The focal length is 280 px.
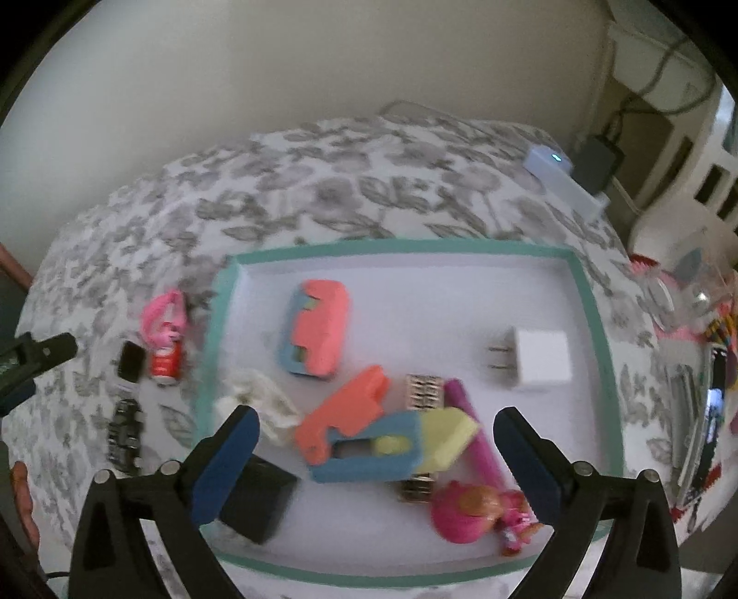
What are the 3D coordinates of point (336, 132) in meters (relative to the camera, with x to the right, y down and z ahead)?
(-0.054, -0.276, 0.338)

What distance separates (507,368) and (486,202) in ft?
0.58

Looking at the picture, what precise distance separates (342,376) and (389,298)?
0.07 m

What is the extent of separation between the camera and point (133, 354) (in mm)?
198

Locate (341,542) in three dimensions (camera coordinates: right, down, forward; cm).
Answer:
(-2.2, 14.4, 14.7)

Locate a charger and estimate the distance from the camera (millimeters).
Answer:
(540, 359), 162 millimeters

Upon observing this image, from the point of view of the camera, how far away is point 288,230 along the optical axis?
0.841 ft

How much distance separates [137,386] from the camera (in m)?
0.20

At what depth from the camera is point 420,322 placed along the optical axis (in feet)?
0.68

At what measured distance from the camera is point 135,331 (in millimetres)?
227

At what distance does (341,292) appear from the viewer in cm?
20.1

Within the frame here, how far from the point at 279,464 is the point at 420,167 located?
324mm

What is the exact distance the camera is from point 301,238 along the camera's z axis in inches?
9.89

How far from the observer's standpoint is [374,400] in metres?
0.17

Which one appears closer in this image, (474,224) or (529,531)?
(529,531)

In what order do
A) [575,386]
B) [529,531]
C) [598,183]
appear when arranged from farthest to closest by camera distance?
[598,183]
[575,386]
[529,531]

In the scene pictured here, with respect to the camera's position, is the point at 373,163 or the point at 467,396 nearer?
the point at 467,396

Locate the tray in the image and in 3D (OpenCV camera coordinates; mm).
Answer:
[595,313], at (175, -9, 174)

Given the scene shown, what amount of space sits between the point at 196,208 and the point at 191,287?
133 millimetres
